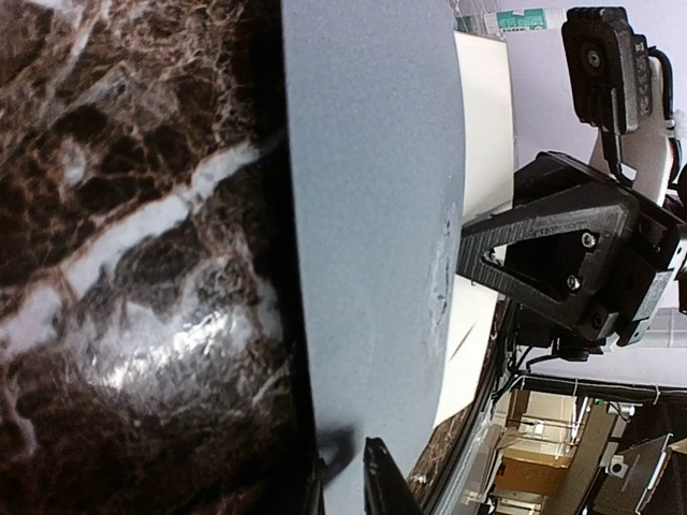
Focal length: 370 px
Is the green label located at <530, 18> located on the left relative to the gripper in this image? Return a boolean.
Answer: False
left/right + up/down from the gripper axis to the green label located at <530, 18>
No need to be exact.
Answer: Right: 20 centimeters and up: 20 centimeters.
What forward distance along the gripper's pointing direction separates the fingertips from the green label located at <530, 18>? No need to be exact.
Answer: 30 centimeters.
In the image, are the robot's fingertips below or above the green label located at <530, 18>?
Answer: Below.
